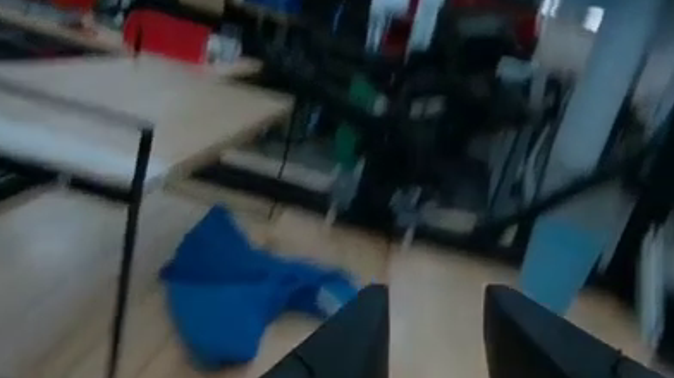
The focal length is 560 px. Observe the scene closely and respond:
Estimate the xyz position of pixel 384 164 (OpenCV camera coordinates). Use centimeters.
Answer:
(6.4, -3.2, 73.5)

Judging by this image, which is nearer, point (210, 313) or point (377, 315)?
point (377, 315)

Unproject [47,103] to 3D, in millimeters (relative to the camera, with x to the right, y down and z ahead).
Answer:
(-188, -55, 385)

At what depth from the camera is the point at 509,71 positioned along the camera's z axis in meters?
0.59

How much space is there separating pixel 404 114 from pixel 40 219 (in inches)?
16.20

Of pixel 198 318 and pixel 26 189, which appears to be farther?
pixel 26 189

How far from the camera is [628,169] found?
0.73 metres

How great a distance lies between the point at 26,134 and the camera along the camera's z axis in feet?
1.08

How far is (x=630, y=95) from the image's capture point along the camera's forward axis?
155.46 inches

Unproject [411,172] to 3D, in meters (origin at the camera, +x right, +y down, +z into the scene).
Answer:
(0.099, -0.021, 0.727)

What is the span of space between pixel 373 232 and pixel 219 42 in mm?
1965

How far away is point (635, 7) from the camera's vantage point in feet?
12.67

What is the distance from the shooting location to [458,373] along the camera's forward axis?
0.47 metres

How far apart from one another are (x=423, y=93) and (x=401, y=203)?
0.542 feet

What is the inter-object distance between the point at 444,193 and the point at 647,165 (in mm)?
281

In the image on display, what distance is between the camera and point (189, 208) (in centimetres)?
66.5

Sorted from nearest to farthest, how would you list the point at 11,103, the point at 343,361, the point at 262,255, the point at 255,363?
1. the point at 343,361
2. the point at 11,103
3. the point at 255,363
4. the point at 262,255

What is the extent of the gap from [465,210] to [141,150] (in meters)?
0.55

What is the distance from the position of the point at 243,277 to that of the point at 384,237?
26.5 cm

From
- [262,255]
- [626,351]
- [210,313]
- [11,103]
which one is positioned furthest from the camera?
[626,351]

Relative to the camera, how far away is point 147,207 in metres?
0.64

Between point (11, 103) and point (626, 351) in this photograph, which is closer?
point (11, 103)

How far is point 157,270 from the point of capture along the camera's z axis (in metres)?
0.50
